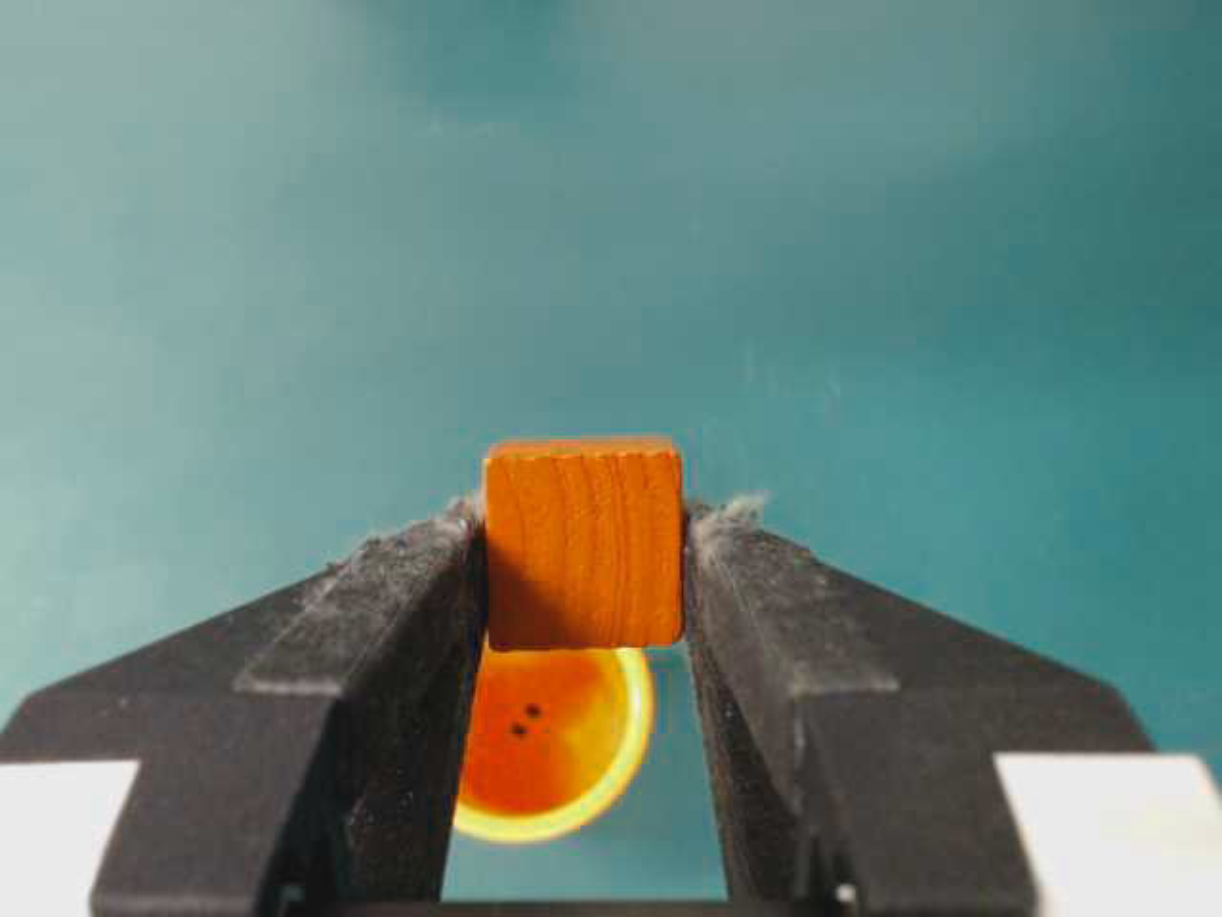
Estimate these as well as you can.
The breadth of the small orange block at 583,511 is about 2.2 cm.
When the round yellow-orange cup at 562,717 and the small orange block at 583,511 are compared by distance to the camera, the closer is the small orange block.
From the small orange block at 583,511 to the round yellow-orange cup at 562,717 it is 17.8 cm.
